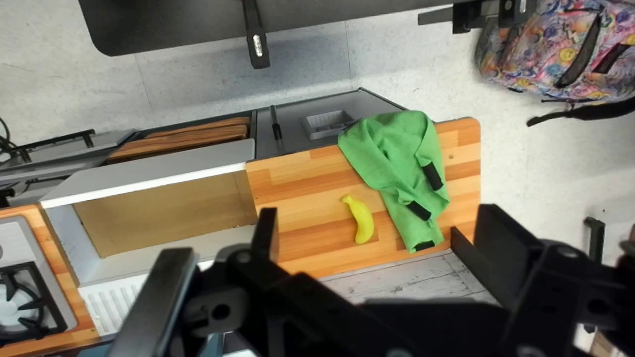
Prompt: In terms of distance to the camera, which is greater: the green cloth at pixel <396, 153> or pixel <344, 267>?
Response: Pixel <344, 267>

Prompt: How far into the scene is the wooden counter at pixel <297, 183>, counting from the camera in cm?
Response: 59.6 centimeters

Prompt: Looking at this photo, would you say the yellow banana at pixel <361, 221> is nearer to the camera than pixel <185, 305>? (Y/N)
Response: N

